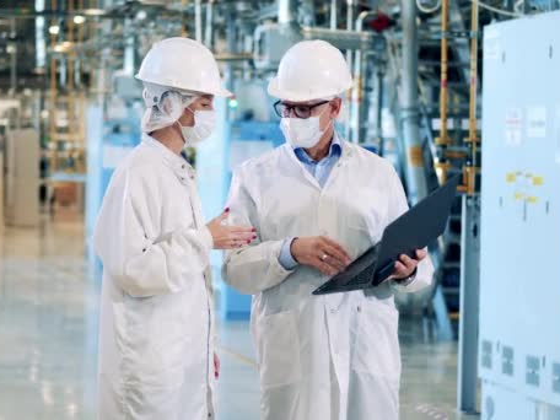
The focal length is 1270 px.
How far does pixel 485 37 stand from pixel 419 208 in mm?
3251

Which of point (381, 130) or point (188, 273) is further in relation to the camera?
point (381, 130)

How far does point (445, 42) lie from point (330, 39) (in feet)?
7.15

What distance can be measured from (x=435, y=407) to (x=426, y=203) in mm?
4212

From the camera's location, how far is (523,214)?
20.9 ft

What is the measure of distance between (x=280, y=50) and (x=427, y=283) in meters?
6.39

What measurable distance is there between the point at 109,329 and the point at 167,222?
369 millimetres

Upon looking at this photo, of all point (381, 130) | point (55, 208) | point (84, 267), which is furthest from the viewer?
point (55, 208)

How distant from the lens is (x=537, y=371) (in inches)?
247

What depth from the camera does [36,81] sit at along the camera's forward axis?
32.4 meters

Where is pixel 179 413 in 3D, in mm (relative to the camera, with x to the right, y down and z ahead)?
(-304, 618, 3865)

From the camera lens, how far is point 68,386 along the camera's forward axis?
8374 mm

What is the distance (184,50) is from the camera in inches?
157

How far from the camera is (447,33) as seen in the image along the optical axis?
8.39 metres

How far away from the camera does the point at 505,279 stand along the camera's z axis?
656 cm

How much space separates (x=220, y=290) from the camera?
40.2 ft

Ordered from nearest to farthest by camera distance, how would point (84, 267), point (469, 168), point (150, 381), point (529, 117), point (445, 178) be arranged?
point (150, 381)
point (529, 117)
point (469, 168)
point (445, 178)
point (84, 267)

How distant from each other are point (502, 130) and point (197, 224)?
306 cm

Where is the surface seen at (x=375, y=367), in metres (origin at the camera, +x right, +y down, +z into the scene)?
(0.31, 0.51, 4.07)

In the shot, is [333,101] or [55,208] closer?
[333,101]

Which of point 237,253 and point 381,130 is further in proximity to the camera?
point 381,130

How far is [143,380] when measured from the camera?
382 cm

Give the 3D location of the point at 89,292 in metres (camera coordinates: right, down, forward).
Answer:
(-2.08, 0.90, 13.88)
